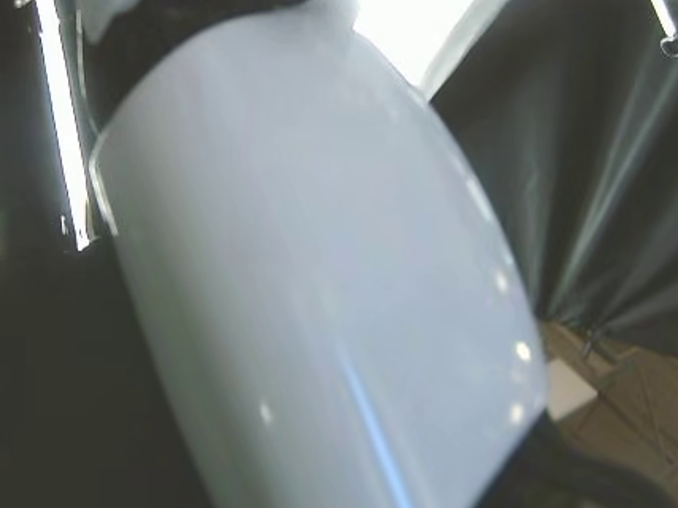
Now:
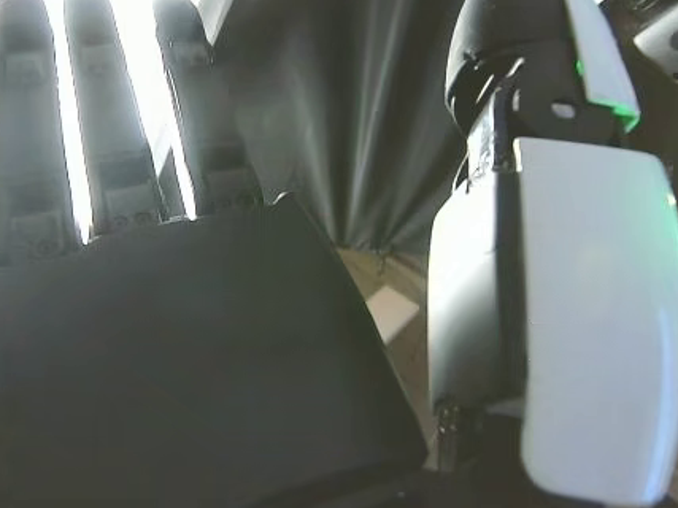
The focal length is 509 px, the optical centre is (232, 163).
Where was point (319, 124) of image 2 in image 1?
[552, 179]
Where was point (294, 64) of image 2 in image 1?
[536, 107]
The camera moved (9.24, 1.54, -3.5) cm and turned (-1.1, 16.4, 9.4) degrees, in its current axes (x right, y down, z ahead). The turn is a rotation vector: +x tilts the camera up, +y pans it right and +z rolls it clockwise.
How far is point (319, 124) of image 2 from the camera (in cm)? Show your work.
Match in image 1: (552, 179)
Lens distortion: too large to triangulate
Depth by eye ≈ 86.9 cm
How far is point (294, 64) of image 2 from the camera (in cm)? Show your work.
Match in image 1: (536, 107)
Lens distortion: too large to triangulate
Depth by eye ≈ 81.1 cm
